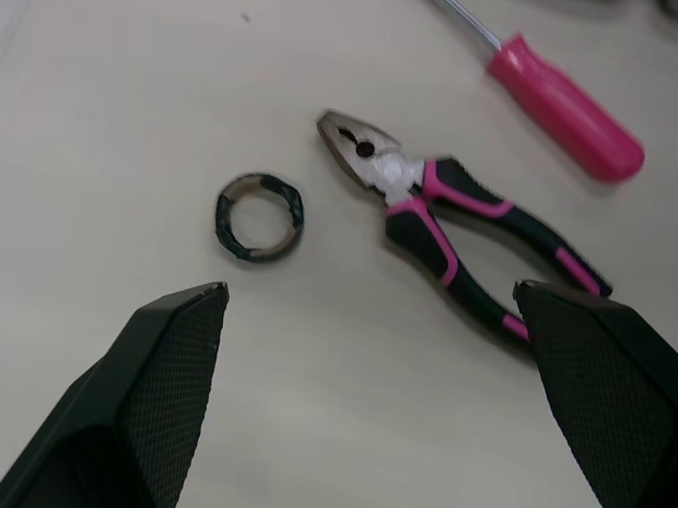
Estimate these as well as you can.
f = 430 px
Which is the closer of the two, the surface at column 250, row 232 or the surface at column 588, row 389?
The surface at column 588, row 389.
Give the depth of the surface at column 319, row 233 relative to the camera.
205 mm.
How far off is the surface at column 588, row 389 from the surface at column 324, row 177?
158 mm.
